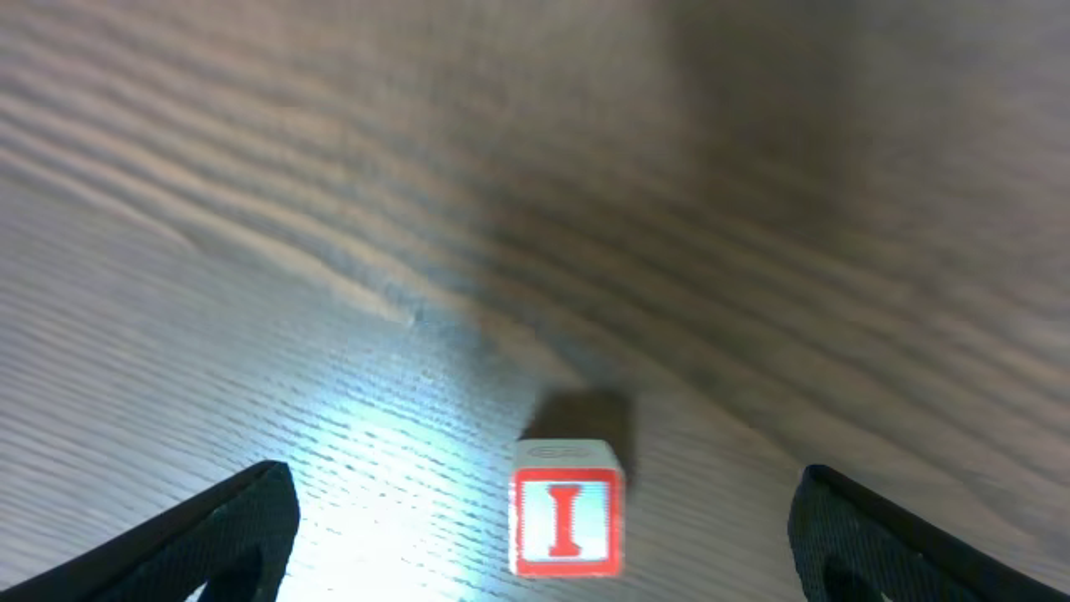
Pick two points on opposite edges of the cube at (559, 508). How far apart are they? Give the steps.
True size: about 3.1 cm
Opposite edges: (510, 508), (622, 508)
Apparent size = 622 - 510 = 112 px
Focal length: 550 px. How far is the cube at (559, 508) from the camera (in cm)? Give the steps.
Depth = focal length * true size / apparent size = 550 * 3.1 / 112 = 15.2 cm
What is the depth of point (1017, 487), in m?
0.182
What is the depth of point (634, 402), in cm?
17.9
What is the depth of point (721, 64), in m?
0.179
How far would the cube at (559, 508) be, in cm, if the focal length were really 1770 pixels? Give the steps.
Depth = focal length * true size / apparent size = 1770 * 3.1 / 112 = 49.0 cm
